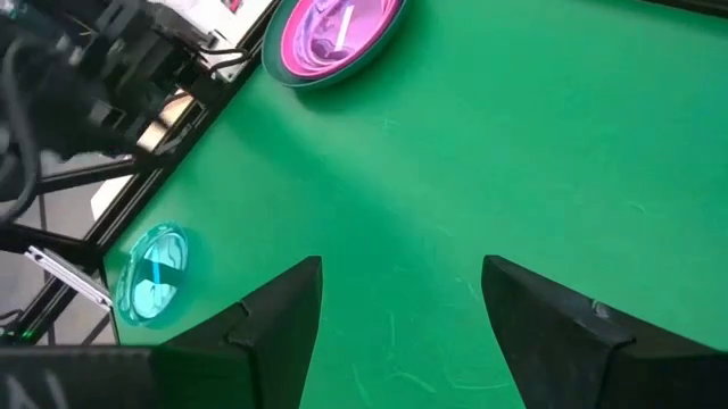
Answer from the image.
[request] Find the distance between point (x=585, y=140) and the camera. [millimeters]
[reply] 320 mm, roughly.
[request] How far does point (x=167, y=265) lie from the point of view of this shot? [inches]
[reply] That's 21.4 in.
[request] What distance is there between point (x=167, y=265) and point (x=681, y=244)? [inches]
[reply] Roughly 23.5 in in a straight line.
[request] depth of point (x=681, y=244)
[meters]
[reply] 0.261 m from the camera.
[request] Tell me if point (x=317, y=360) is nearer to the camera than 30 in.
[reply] yes
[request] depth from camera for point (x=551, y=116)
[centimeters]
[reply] That's 34.3 cm.
